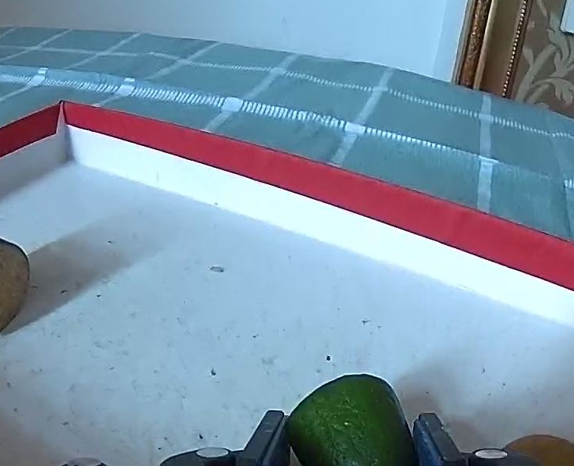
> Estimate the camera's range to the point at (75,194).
28.1 cm
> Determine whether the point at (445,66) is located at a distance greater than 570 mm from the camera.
yes
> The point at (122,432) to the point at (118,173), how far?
16.7 cm
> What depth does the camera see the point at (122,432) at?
16.4 cm
